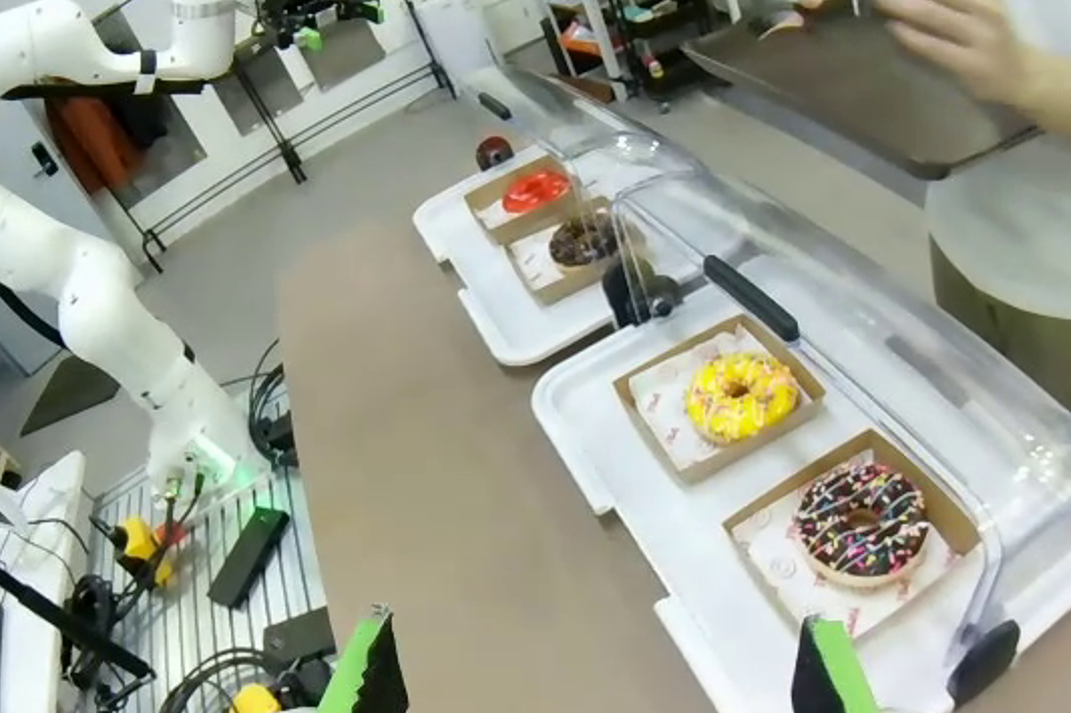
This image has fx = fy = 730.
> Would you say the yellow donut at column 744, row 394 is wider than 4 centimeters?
yes
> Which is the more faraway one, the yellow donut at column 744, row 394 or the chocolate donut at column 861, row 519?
yellow donut
